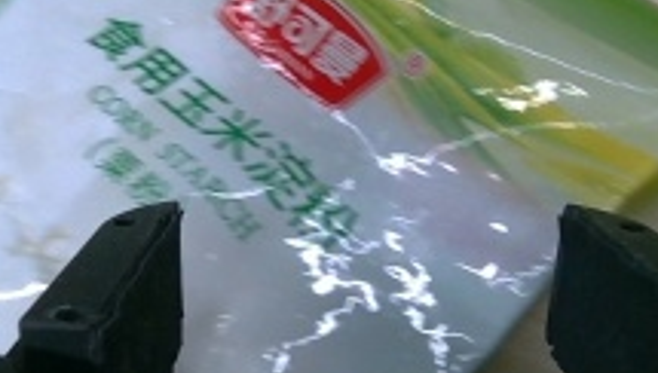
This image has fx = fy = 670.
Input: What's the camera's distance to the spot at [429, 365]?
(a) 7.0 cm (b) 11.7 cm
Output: (b) 11.7 cm
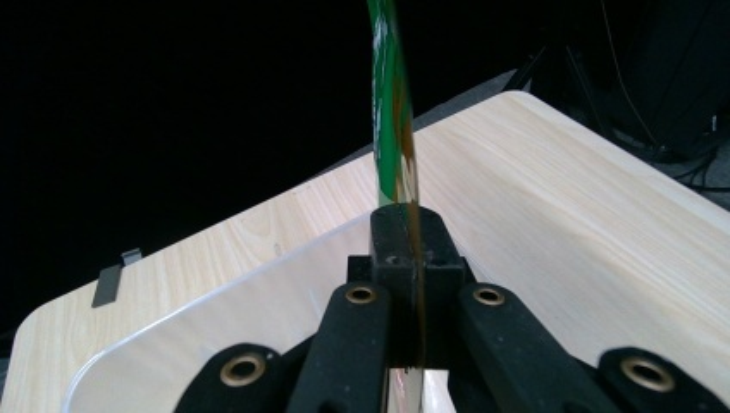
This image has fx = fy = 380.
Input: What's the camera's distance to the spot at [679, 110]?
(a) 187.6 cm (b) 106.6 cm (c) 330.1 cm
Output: (b) 106.6 cm
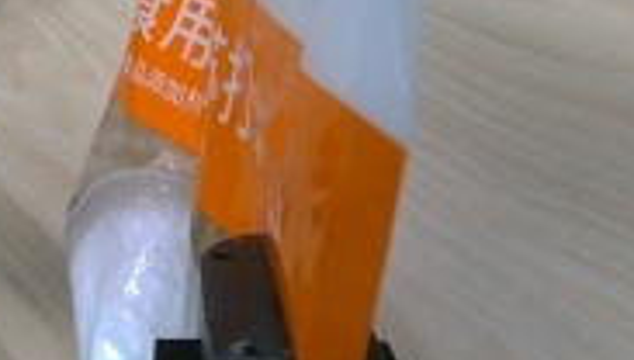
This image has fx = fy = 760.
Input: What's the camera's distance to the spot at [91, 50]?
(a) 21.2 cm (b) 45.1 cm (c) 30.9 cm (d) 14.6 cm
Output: (c) 30.9 cm
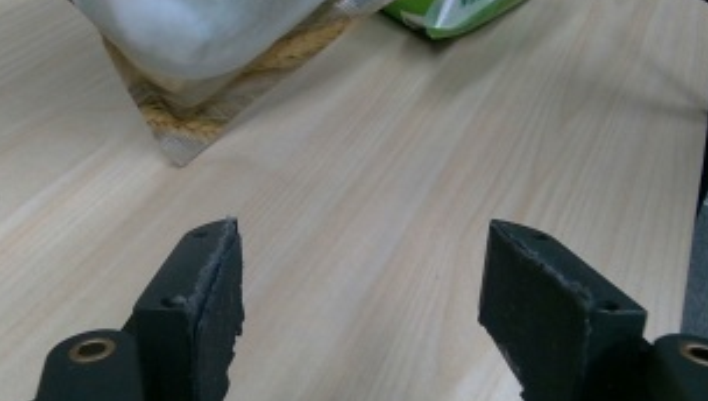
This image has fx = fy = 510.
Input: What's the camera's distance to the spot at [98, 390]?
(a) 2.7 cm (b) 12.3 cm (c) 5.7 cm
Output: (c) 5.7 cm
